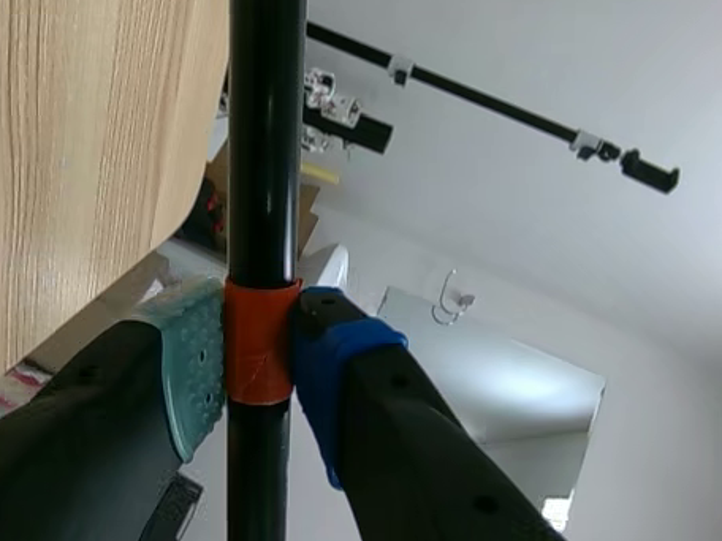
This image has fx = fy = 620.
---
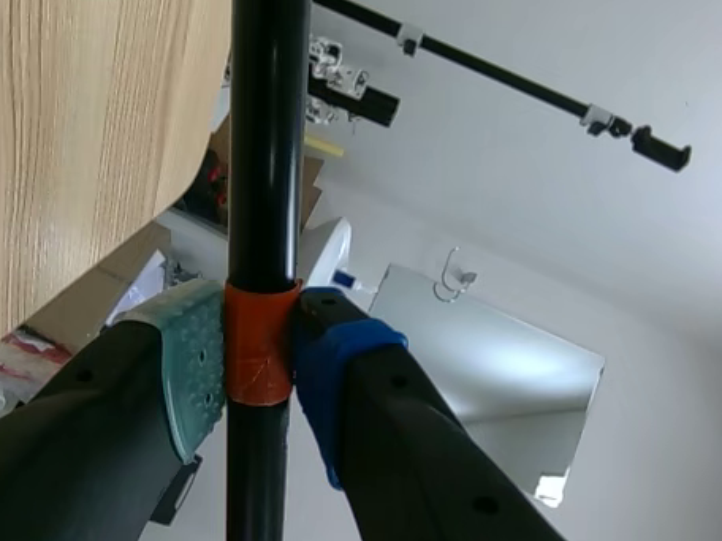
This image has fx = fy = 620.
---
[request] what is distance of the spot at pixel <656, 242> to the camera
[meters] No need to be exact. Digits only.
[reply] 2.0
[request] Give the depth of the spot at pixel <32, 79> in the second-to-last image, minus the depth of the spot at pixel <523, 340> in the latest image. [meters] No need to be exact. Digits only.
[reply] -2.2
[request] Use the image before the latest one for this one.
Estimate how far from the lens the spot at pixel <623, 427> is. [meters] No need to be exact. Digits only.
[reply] 2.4
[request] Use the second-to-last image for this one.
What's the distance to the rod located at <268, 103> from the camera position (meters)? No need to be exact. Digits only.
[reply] 0.1
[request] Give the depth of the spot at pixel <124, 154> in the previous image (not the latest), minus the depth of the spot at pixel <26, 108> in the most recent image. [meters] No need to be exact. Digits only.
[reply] 0.1
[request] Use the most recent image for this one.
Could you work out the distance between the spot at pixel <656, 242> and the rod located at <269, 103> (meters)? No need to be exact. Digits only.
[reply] 2.1
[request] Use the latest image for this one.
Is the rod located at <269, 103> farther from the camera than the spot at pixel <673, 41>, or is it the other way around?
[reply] spot at pixel <673, 41>
